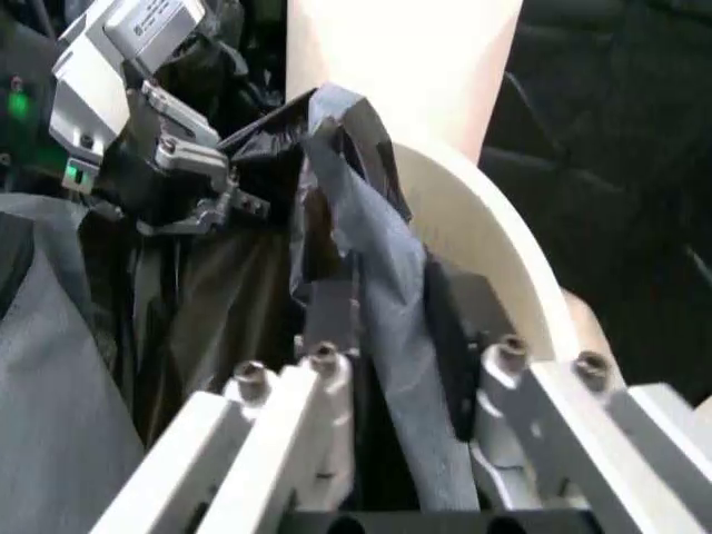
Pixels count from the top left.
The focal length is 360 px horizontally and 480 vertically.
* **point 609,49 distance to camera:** 32 centimeters
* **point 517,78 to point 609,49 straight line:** 8 centimeters
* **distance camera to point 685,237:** 33 centimeters
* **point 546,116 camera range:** 37 centimeters
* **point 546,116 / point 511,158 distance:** 5 centimeters
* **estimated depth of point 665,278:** 34 centimeters
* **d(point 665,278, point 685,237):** 3 centimeters
